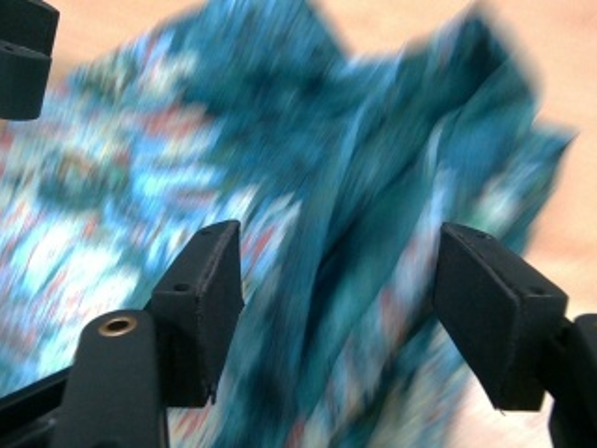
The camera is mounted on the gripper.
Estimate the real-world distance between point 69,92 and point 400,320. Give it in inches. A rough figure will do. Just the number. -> 6
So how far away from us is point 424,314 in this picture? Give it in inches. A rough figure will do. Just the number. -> 5
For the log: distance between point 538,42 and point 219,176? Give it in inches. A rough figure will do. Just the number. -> 8
